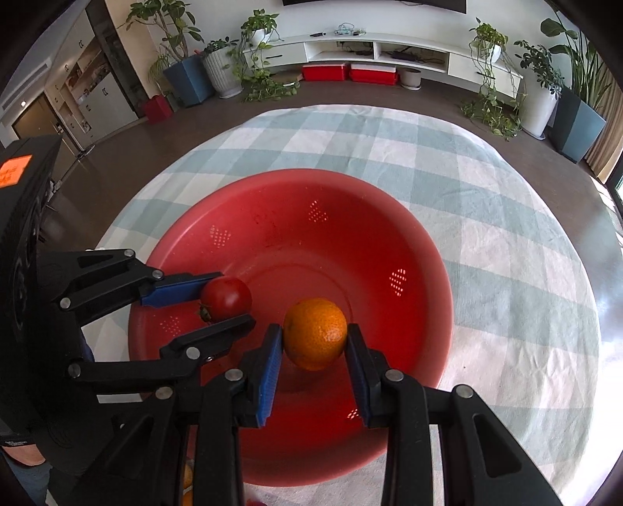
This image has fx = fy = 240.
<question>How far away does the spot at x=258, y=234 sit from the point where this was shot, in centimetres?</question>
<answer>19.2cm</answer>
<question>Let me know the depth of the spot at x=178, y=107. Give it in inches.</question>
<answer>74.7in</answer>
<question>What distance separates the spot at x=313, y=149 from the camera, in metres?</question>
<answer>0.267m</answer>
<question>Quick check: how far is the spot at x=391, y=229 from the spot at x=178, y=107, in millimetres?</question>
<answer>2955mm</answer>
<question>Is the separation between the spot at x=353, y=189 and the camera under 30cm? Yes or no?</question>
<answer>Yes</answer>
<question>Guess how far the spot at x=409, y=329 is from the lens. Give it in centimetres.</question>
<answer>12.1cm</answer>
